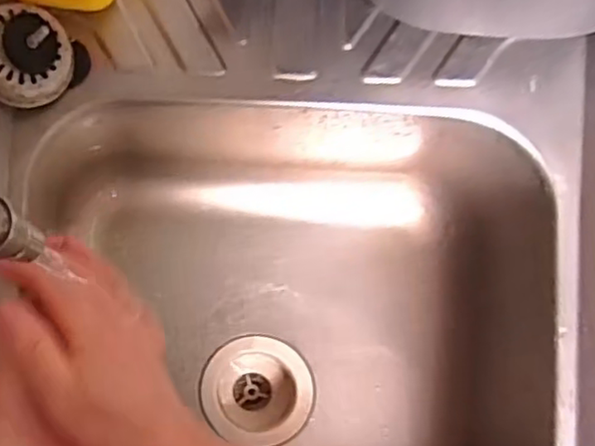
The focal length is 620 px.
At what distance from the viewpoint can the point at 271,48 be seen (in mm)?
523

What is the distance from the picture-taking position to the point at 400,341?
0.634 meters

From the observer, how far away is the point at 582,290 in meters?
0.517

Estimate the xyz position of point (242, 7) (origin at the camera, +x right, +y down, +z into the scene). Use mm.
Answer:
(-49, -162, 528)

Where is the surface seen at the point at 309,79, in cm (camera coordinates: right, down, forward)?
(0.2, -10.4, 52.3)

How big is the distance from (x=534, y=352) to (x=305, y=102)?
11.36 inches

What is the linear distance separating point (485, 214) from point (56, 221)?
383 mm

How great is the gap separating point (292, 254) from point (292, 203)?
0.163ft

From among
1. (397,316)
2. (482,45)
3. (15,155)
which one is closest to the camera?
(15,155)

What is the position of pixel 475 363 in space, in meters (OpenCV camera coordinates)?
(0.155, 0.132, 0.609)

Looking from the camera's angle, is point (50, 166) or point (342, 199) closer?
point (50, 166)

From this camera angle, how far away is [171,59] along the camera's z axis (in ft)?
1.654

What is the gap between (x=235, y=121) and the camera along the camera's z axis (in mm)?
539

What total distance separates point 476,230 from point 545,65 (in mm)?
142

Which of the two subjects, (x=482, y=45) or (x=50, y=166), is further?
(x=482, y=45)

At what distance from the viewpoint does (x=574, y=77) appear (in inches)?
22.25

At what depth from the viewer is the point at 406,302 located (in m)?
0.639

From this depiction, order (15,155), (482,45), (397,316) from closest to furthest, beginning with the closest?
(15,155) → (482,45) → (397,316)

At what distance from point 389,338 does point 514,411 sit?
0.406 feet

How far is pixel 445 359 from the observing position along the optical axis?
622mm

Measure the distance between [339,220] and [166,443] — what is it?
1.287 ft

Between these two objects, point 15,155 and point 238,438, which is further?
point 238,438

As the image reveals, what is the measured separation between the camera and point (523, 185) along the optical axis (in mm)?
564
